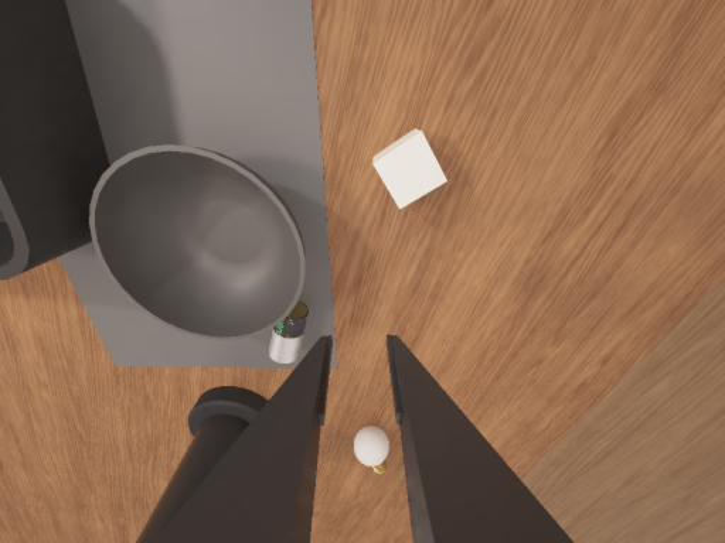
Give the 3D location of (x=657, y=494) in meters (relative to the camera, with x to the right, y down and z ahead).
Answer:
(1.392, 1.052, 1.421)

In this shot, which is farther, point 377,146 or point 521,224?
point 521,224

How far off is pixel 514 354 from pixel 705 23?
0.809 ft

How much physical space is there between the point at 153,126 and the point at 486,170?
225 millimetres

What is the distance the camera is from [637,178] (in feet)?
0.67

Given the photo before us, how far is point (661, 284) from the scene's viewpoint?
241 mm

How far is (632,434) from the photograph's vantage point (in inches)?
48.56

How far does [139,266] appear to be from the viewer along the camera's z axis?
21.2 centimetres

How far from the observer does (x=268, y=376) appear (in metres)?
0.30

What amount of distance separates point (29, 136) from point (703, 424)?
1.96 m

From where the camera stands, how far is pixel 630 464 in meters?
1.32

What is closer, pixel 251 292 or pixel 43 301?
pixel 251 292

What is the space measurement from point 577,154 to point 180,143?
265mm

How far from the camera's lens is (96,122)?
19.8cm

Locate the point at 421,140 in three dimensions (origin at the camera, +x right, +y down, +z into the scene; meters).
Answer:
(0.033, -0.074, 0.169)

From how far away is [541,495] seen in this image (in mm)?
1460

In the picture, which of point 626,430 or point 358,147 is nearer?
point 358,147
